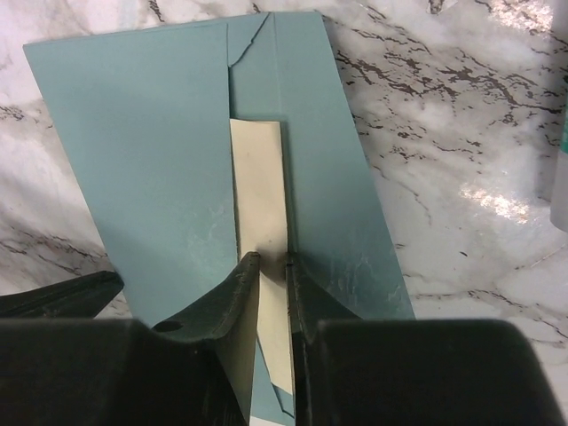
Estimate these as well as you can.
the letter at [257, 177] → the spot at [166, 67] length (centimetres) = 5.3
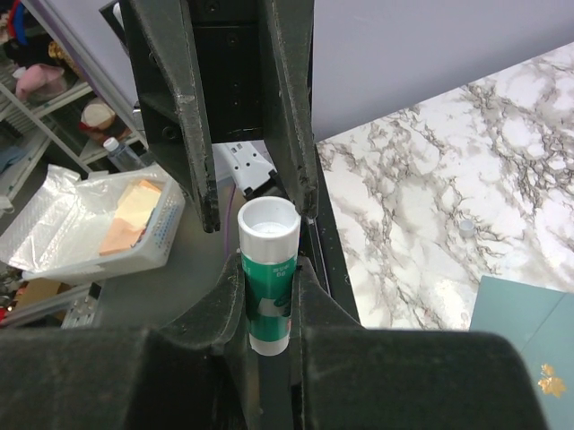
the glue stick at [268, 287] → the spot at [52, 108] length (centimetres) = 257.7
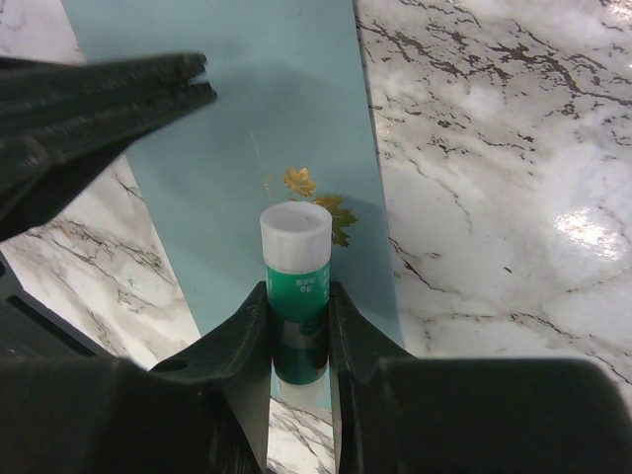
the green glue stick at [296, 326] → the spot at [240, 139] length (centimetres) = 6.8
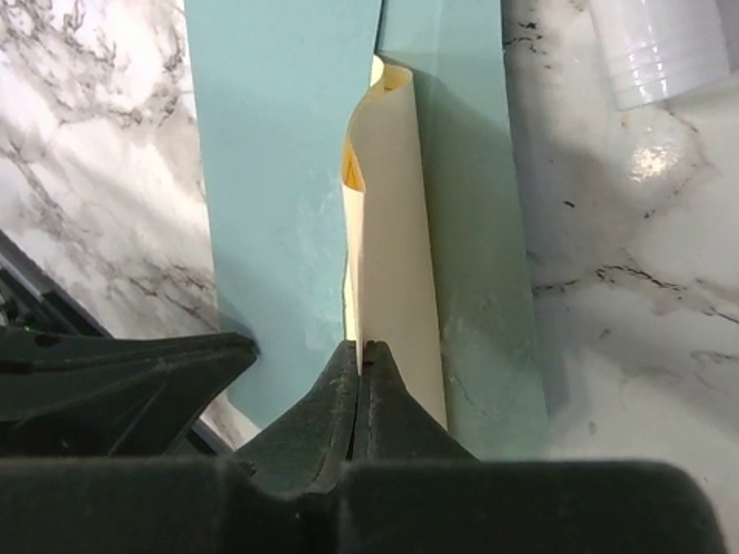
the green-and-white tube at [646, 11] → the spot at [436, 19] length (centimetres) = 6.1
